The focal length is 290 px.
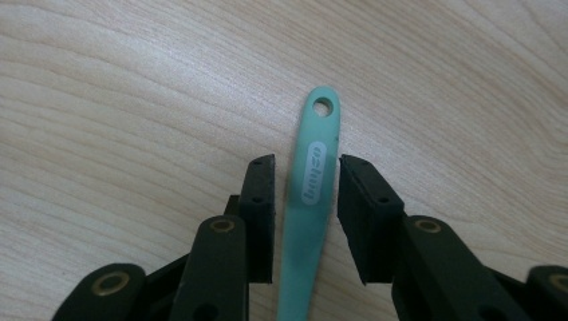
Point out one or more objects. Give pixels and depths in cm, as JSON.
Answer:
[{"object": "mint green utensil handle", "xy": [314, 181], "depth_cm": 9.6}]

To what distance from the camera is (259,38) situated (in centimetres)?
12.0

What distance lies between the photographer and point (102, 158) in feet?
0.39

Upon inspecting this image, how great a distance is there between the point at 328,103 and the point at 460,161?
0.06 meters

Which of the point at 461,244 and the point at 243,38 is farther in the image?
the point at 243,38

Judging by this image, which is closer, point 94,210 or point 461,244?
point 461,244

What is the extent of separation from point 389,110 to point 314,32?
4.5 cm

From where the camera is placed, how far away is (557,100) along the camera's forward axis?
0.12 m

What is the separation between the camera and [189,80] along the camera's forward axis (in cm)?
11.9

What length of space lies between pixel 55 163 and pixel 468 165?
0.560ft

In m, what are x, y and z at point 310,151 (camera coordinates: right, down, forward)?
(0.009, -0.003, 0.096)

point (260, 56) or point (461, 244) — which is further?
point (260, 56)

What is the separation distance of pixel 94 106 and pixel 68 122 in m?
0.01

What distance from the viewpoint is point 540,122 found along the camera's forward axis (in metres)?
0.12

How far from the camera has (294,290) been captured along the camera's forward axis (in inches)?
4.07

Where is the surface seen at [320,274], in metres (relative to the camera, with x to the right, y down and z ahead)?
(0.016, 0.048, 0.121)

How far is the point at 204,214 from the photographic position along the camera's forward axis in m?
0.12

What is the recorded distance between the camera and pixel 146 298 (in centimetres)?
5.7
